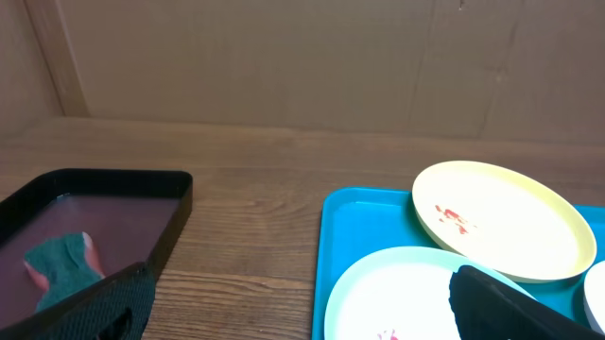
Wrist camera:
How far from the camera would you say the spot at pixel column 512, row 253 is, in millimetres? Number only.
322
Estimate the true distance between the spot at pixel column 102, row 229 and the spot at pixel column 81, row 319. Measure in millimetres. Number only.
328
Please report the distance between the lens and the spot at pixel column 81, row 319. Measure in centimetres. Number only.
7
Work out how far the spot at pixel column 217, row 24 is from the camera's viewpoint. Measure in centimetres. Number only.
53
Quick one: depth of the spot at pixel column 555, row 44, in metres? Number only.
0.52
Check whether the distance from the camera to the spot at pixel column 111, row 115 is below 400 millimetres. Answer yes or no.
no
